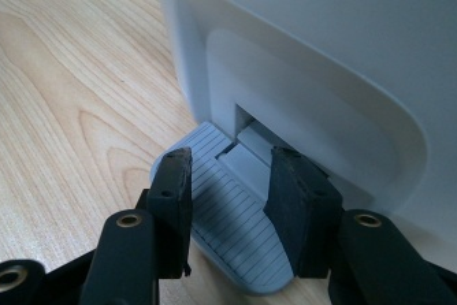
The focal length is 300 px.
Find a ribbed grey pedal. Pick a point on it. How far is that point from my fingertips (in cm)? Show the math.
Where the fingertips would meet: pixel (231, 181), depth ≈ 11.2 cm
Ribbed grey pedal: pixel (234, 235), depth ≈ 9.9 cm
Forward = object depth − fingertip depth = 9.9 − 11.2 = -1.3 cm
Right of the fingertips ≈ 0.0 cm
Down from the fingertips ≈ 1.8 cm
Total distance = √(forward² + right² + down²) = √((-1.3)² + 0.0² + 1.8²) = 2.2 cm
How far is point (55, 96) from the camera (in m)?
0.168
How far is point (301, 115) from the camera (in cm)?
7.6
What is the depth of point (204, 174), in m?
0.115
